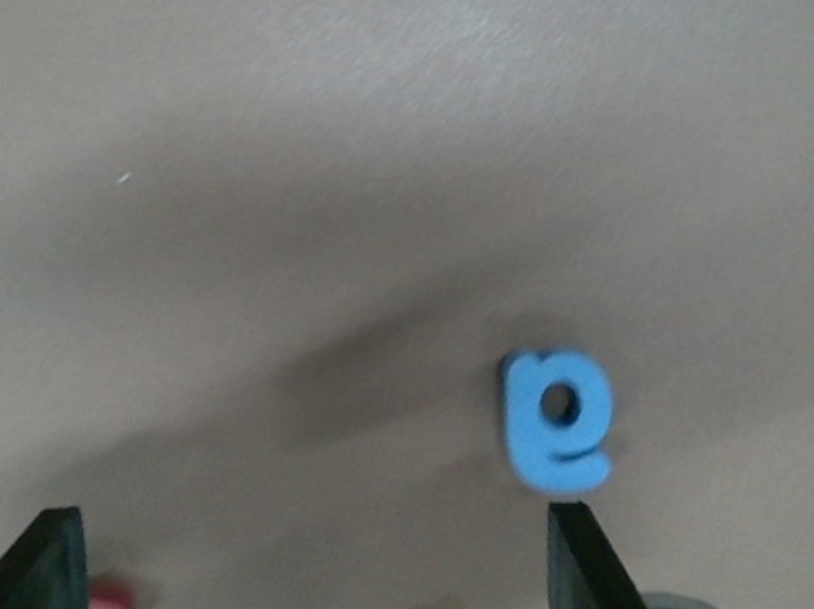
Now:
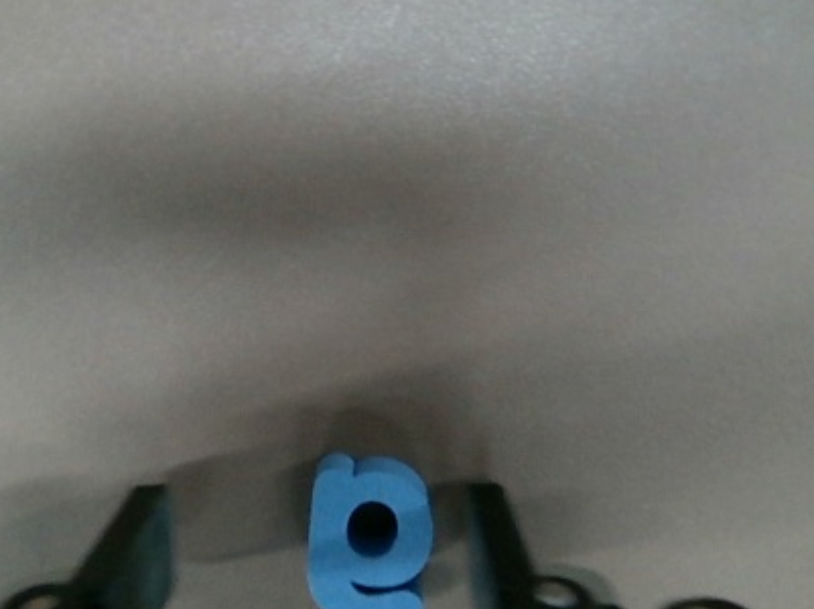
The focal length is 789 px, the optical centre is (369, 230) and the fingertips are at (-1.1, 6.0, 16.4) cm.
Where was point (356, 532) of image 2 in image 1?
[545, 410]
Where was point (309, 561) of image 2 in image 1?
[508, 438]
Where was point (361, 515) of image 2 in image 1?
[549, 395]
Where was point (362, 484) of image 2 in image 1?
[547, 369]
